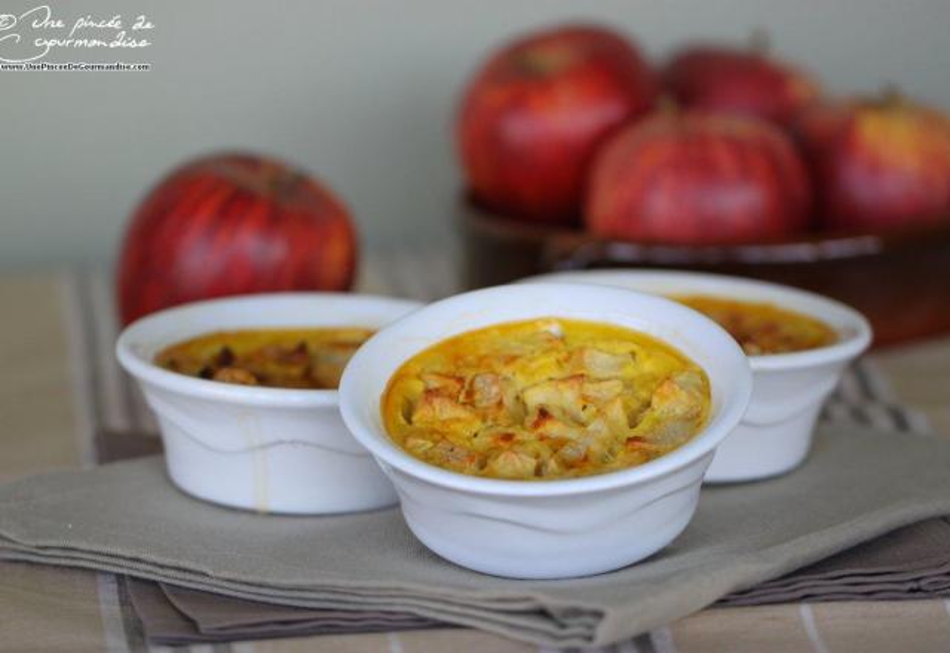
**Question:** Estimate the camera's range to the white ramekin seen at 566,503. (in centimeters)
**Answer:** 53.8cm

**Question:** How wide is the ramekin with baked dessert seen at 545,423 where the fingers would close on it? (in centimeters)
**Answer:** 10.4cm

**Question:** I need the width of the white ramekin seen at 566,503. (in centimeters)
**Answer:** 9.5cm

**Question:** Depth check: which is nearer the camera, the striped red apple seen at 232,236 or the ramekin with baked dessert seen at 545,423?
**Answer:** the ramekin with baked dessert

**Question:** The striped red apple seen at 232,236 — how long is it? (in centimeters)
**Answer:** 8.2cm

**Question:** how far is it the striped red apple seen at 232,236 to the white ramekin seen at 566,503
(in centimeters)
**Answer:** 25.4cm

